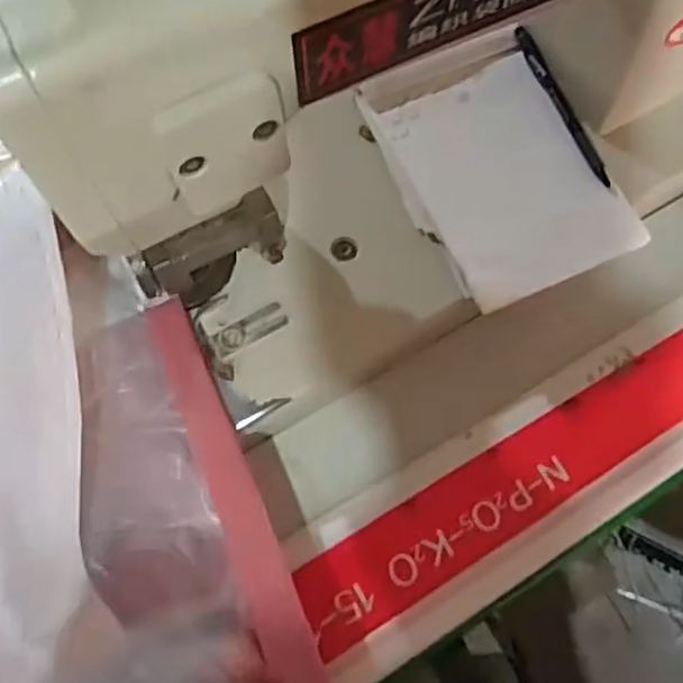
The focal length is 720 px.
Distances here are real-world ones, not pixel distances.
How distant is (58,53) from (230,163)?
0.276 ft

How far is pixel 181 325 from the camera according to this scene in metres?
0.443

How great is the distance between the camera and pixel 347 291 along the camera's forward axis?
1.512ft

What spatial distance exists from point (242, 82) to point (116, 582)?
0.956 feet

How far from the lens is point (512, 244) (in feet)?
1.490

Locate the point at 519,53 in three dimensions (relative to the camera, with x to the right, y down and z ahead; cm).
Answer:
(12.9, -21.0, 49.1)

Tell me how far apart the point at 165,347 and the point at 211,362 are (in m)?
0.029

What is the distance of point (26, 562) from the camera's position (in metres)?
0.383

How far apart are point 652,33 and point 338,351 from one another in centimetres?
27.1

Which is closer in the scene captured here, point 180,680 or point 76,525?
point 180,680

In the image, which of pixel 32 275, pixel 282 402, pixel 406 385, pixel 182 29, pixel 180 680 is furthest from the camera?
pixel 406 385

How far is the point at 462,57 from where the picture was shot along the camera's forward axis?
1.619ft

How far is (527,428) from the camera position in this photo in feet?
1.556

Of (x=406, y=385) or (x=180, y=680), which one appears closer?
(x=180, y=680)

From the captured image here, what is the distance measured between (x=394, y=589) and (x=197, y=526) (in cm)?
12.5

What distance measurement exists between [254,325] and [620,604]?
87.5cm

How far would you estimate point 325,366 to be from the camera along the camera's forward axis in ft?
1.470

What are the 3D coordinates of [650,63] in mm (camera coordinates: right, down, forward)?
(197, -178, 430)

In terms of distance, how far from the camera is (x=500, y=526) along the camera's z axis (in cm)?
45.7

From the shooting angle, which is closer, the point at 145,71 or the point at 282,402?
the point at 145,71

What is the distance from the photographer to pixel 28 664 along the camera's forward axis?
38.0cm

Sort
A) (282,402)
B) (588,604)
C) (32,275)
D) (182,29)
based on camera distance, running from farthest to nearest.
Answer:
(588,604), (282,402), (32,275), (182,29)

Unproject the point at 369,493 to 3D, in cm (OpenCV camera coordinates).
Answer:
(1.8, 9.1, 46.5)
